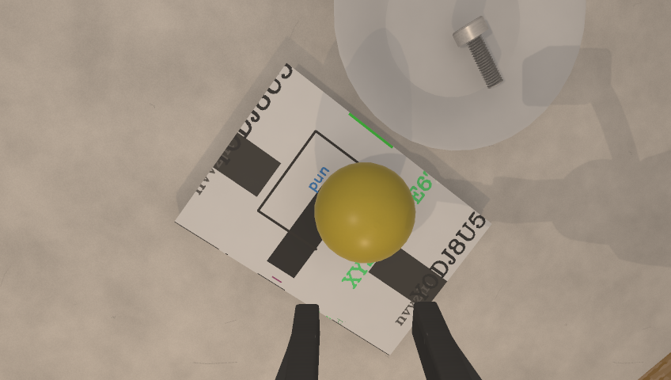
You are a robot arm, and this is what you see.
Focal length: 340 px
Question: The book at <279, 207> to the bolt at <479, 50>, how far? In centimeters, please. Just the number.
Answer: 18.6

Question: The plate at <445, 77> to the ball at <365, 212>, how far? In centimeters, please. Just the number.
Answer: 13.9

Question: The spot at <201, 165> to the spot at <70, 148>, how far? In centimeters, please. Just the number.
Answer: 8.9

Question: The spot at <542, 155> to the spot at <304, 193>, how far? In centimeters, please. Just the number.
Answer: 20.4

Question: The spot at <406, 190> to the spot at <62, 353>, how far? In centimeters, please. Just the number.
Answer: 29.1

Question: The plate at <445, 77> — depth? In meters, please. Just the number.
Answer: 0.265

